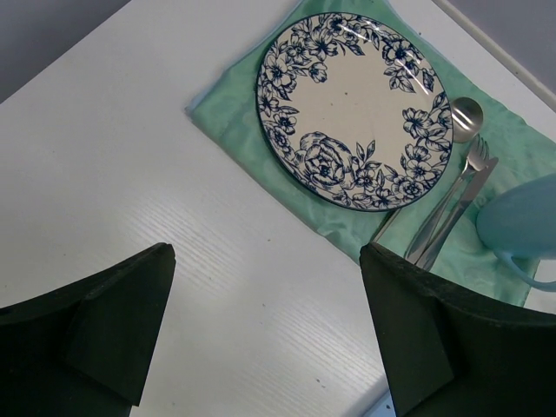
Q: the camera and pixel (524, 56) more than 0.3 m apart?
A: yes
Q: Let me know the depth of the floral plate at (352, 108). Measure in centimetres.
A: about 35.0 cm
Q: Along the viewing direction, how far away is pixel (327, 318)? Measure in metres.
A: about 0.308 m
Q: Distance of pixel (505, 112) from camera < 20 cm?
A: no
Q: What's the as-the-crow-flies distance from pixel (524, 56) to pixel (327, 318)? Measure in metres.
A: about 0.453 m
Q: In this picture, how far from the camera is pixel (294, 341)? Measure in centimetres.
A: about 29.5 cm
